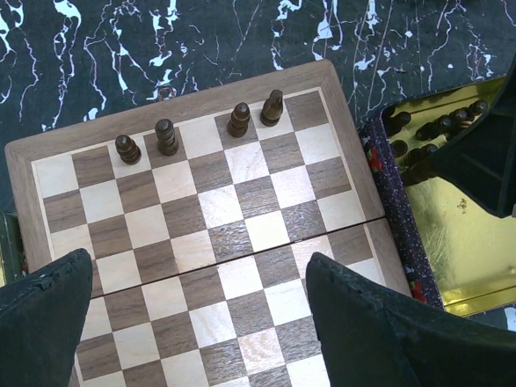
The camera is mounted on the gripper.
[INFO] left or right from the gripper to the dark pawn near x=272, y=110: right
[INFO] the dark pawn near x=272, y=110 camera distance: 29 cm
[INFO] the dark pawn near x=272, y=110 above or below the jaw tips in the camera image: above
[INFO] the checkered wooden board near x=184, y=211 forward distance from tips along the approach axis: 12 cm
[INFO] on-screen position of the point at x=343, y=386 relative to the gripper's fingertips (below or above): below
